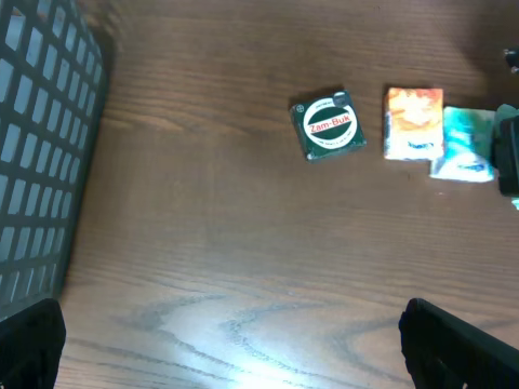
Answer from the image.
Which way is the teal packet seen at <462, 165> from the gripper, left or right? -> right
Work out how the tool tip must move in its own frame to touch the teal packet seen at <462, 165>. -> 23.9 cm right, then 5.7 cm down, then 26.3 cm forward
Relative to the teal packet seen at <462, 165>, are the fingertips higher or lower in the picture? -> lower
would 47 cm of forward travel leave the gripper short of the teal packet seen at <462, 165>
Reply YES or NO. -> NO
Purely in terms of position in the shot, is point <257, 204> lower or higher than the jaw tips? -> higher
